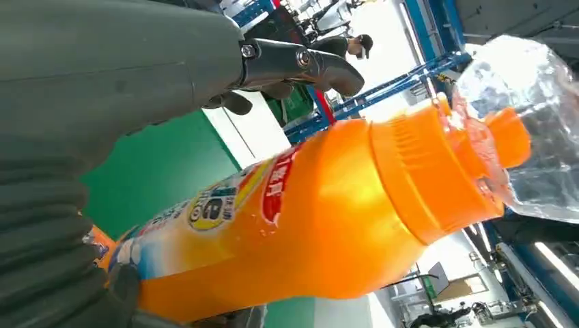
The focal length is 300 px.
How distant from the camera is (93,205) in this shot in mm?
406

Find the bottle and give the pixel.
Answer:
[307, 219]

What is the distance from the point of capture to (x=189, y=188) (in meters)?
0.61

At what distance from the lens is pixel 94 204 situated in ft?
1.34
